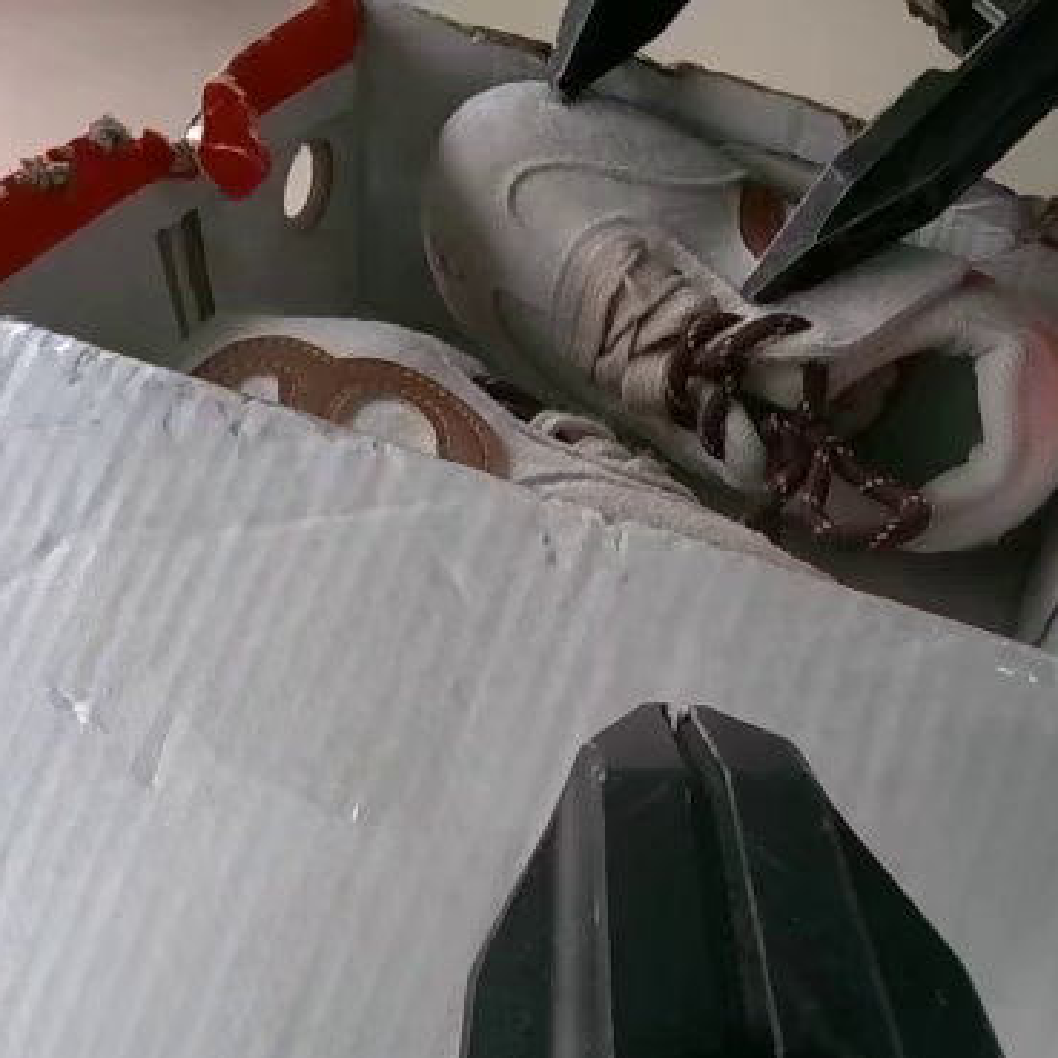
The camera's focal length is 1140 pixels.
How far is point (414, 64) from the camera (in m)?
0.23
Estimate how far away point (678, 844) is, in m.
0.07
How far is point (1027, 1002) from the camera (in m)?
0.11
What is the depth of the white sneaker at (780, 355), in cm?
22.6
